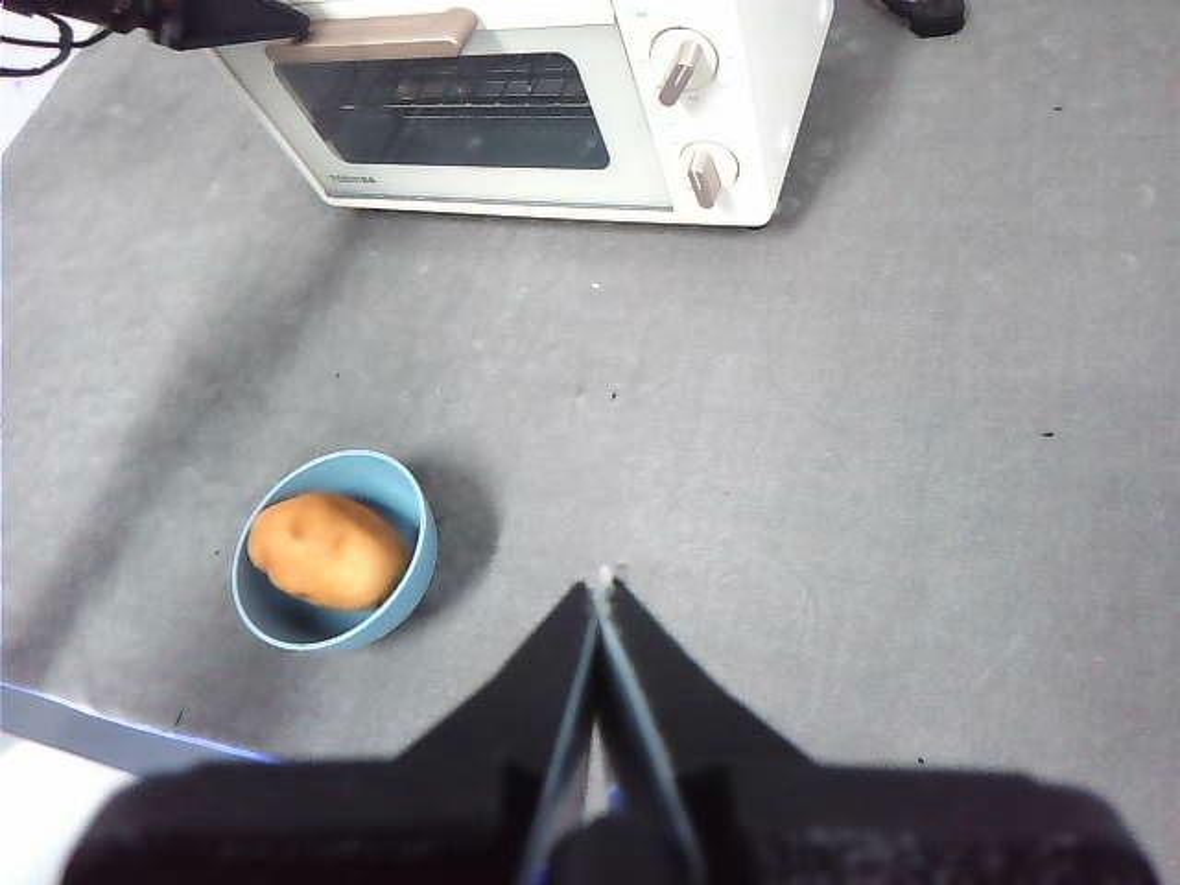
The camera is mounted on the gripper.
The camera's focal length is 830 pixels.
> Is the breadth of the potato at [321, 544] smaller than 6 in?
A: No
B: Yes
B
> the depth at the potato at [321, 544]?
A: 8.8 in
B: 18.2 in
B
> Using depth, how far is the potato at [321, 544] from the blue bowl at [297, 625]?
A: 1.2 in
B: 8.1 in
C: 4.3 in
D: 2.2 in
D
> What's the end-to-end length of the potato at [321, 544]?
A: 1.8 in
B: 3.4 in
B
